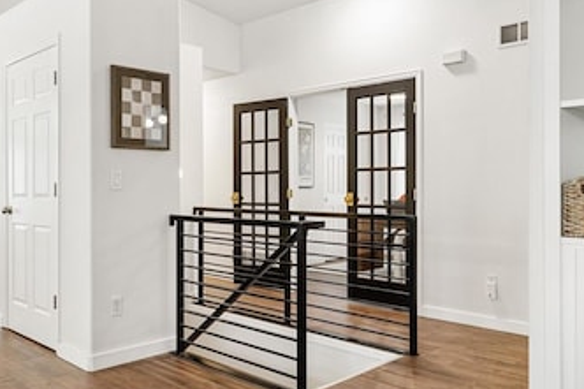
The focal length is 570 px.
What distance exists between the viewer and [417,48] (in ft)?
16.2

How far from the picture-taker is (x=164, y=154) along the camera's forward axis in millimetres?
3852

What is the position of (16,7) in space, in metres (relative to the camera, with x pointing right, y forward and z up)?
(-2.14, 4.42, 1.45)

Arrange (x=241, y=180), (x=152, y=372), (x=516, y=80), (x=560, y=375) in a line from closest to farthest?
(x=560, y=375)
(x=152, y=372)
(x=516, y=80)
(x=241, y=180)

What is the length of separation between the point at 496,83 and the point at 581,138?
78.2 inches

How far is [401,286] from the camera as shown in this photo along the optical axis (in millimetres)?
5113

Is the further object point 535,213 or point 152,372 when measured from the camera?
point 152,372

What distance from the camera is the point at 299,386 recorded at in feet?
10.2

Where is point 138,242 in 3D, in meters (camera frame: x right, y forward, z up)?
(-0.99, 3.73, -0.30)

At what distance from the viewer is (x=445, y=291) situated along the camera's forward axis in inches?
188

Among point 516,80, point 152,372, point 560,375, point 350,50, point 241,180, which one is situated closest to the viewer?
point 560,375

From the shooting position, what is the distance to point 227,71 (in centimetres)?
662

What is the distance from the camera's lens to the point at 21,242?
14.3 feet

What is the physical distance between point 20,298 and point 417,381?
2998 mm

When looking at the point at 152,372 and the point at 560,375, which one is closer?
the point at 560,375

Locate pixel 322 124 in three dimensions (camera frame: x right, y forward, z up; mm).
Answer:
(449, 8153, 1023)

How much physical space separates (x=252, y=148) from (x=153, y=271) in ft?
10.0

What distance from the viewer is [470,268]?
461 cm

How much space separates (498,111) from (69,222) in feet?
10.6

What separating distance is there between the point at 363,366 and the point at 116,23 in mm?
2764

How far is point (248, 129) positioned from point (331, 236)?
2146mm

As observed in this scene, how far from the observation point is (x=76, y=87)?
3.64 metres

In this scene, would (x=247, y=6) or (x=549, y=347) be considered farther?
(x=247, y=6)
